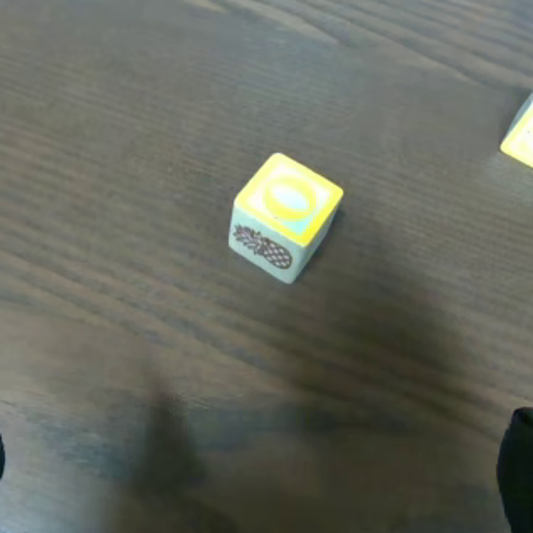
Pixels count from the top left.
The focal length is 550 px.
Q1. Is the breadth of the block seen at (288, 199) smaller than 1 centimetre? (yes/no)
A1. no

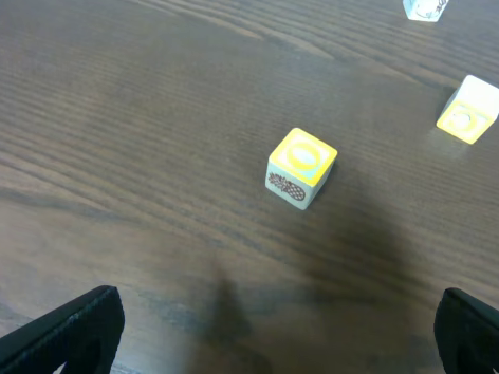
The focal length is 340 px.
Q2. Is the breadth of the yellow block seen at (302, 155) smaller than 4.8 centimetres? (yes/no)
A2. yes

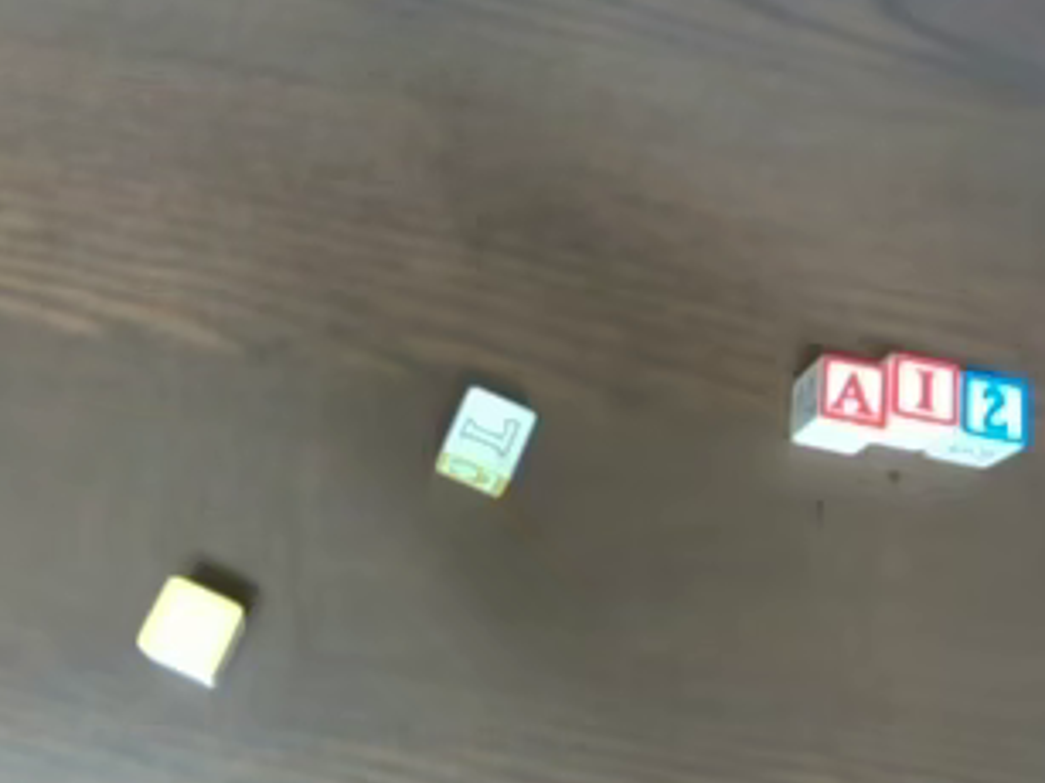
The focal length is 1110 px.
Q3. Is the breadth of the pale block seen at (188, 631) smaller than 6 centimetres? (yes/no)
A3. yes

